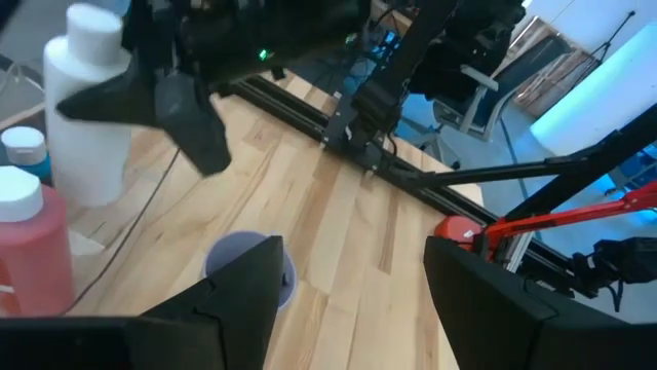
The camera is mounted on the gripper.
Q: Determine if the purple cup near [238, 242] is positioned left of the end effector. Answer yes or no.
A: Yes
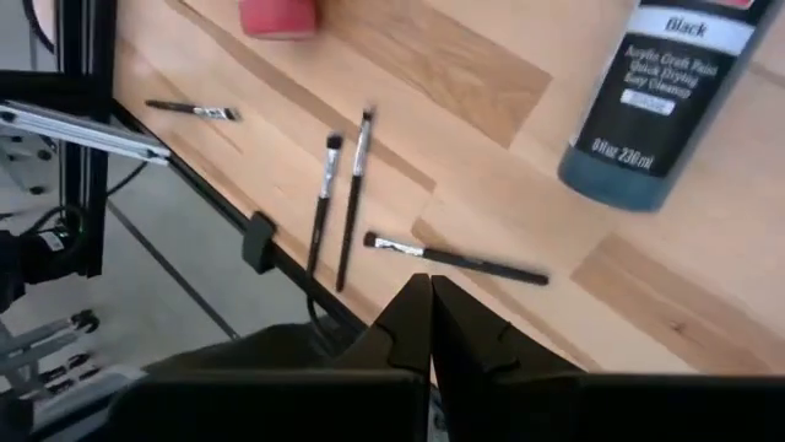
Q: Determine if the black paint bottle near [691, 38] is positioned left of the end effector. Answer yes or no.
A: No
